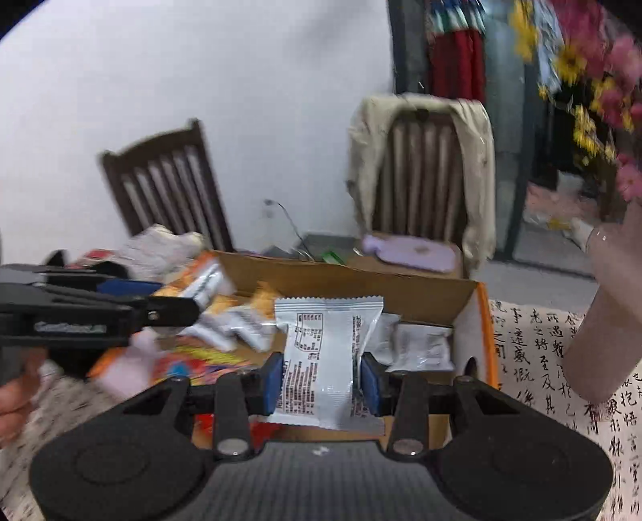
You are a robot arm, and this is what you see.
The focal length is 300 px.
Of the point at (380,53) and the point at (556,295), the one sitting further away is the point at (556,295).
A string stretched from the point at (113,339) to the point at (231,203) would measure 114.4 cm.
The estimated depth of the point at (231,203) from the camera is 116.0 cm.
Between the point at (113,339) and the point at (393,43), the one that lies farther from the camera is the point at (393,43).
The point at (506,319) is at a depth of 31.3 cm.
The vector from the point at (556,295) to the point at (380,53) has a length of 164.4 cm.
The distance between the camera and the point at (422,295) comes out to 29.7 cm.
